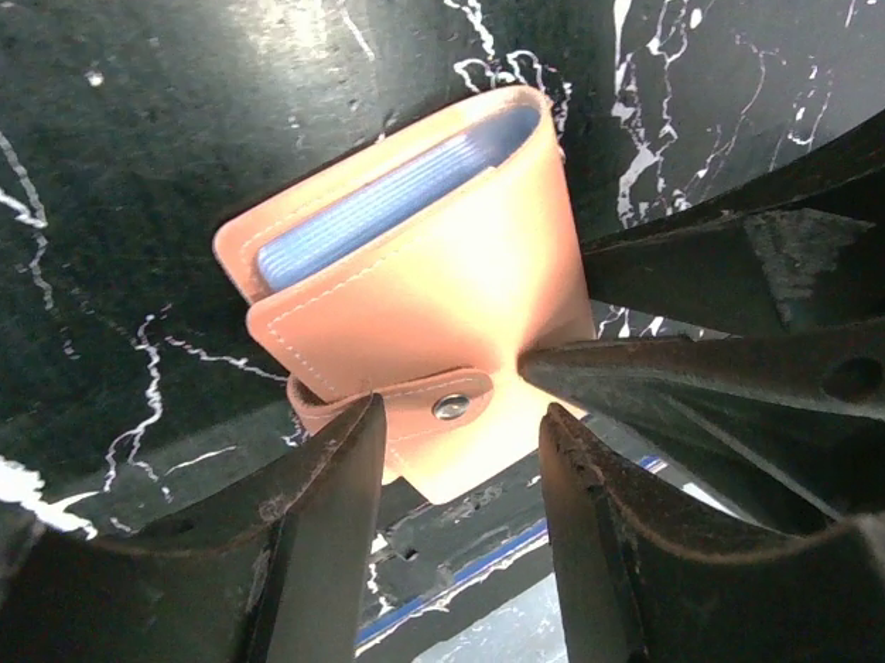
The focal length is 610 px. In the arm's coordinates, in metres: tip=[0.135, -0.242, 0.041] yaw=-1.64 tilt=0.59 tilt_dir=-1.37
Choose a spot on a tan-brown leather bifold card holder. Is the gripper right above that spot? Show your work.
Tan-brown leather bifold card holder: at (405, 263)
Spot straight below the gripper: (446, 389)
Offset right in the picture ~ -0.007 m
Offset up in the picture ~ 0.040 m
Picture right, in the arm's axes = (cos(yaw), sin(yaw)) = (cos(-1.64), sin(-1.64)) = (-0.069, -0.998)
Picture up, in the arm's axes = (-sin(yaw), cos(yaw)) = (0.998, -0.069)
Move = offset right * picture right + offset up * picture up = -0.007 * (-0.069, -0.998) + 0.040 * (0.998, -0.069) = (0.040, 0.004) m
New position = tip + move = (0.135, -0.242) + (0.040, 0.004) = (0.175, -0.238) m
Distance to move = sqrt(0.040**2 + 0.004**2) = 0.040 m
Lined up (within 0.02 m)? 0.040 >= 0.02, so no
